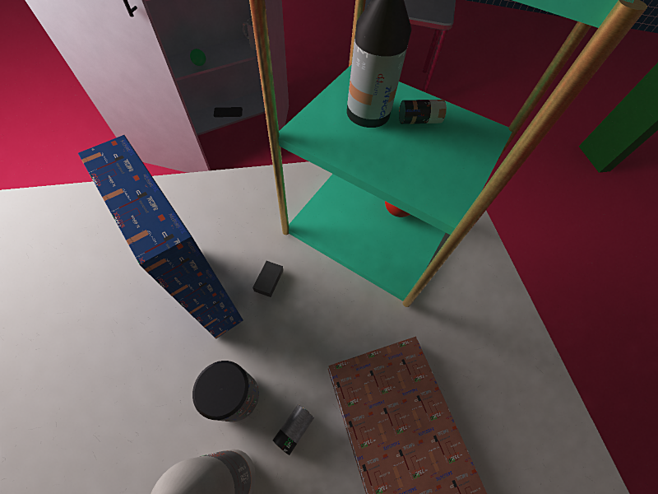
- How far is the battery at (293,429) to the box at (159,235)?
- 13.5 inches or so.
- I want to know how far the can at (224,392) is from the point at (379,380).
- About 9.5 inches apart.
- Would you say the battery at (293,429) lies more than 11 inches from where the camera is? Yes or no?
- Yes
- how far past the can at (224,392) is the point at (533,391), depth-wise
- It's 4.9 inches farther away.
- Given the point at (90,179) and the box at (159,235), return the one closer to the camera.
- That's the box at (159,235).
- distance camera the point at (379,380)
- Around 20.5 inches.
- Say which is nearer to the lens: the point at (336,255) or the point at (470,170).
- The point at (470,170) is nearer.
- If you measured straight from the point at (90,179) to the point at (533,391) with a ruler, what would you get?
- Around 72.8 inches, point to point.
